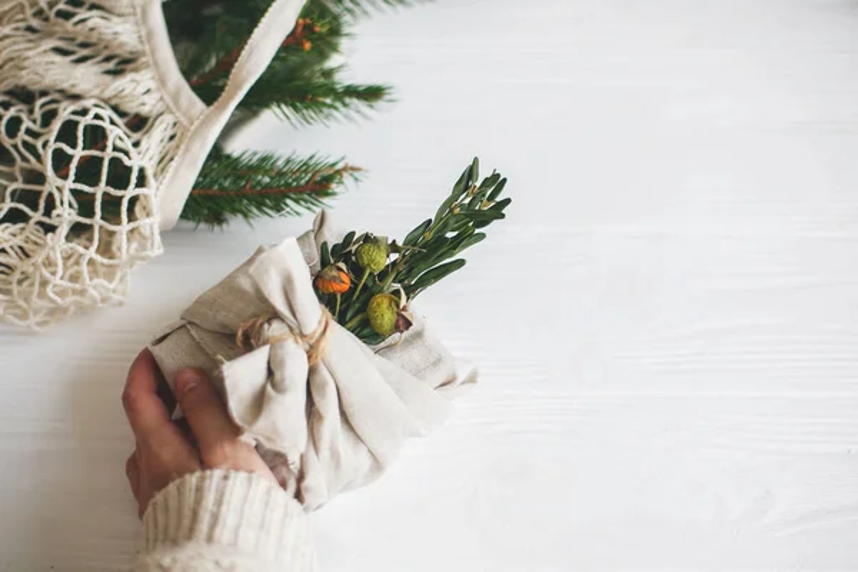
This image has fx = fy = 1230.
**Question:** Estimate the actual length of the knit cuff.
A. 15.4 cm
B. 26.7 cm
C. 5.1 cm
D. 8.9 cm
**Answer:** D

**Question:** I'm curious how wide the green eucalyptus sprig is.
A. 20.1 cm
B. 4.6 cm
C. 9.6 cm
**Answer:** B

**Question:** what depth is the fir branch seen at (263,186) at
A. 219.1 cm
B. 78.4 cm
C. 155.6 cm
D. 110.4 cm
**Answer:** B

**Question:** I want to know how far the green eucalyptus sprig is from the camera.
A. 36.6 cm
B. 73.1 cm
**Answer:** B

